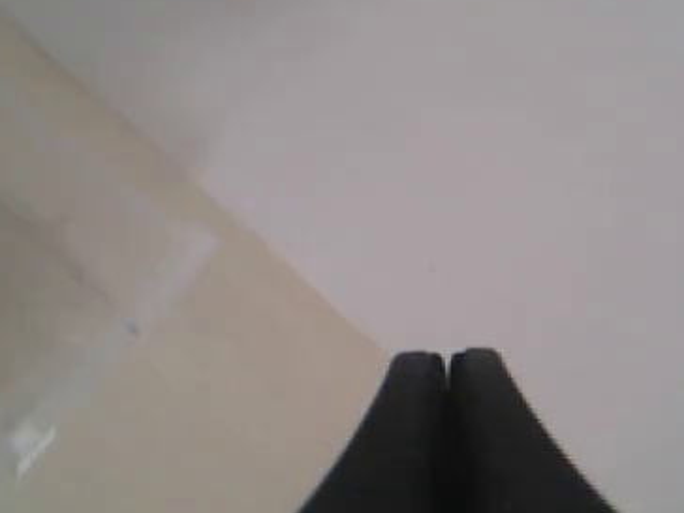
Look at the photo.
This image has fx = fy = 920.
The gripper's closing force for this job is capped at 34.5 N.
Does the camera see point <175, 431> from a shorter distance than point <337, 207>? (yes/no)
Yes.
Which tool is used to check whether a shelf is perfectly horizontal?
A spirit level.
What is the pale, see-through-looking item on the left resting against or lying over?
It appears over the tan surface.
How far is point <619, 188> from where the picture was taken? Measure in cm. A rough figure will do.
Roughly 60 cm.
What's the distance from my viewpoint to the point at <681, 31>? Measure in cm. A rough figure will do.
Roughly 55 cm.
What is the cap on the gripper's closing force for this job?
The closing force is capped at 34.5 N.
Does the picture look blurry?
Yes, the whole picture looks soft and blurry.
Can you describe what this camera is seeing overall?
It is a blurry view of a pale, pinkish-white area meeting a tan surface along a diagonal edge. A pale, see-through-looking item with a whitish edge lies over the tan area on the left. Two dark gripper fingers poke in from the bottom.
